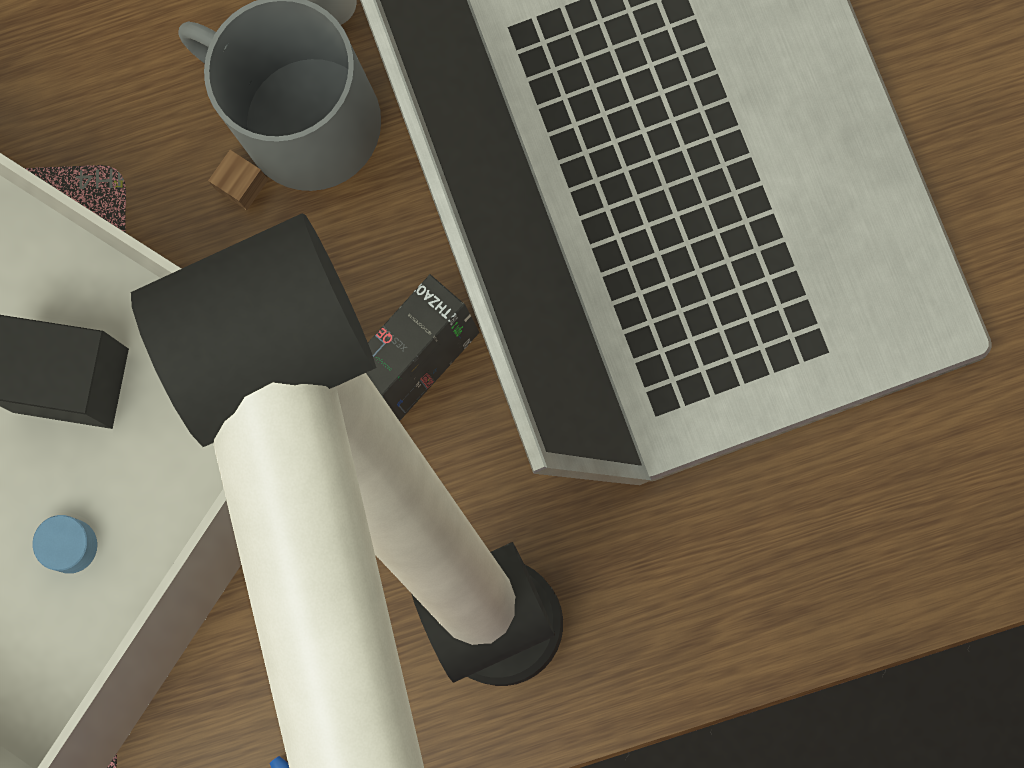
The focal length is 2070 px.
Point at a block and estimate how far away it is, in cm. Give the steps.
Position in the image: (238, 180)
Endpoints: (218, 166), (258, 193)
Size in pixels = √((258 − 218)² + (193 − 166)²) = 48 px
Actual size ≈ 3.0 cm
Depth = focal length × actual size / size in pixels = 2070 × 3.0 / 48 = 129.4 cm
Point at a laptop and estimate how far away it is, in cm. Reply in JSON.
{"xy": [676, 219], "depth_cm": 126.4}
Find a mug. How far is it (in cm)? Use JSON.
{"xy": [290, 91], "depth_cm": 130.8}
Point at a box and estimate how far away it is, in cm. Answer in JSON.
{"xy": [419, 344], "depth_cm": 118.9}
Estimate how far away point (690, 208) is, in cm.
126.5
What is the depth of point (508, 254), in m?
1.14
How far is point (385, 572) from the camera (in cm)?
125.5
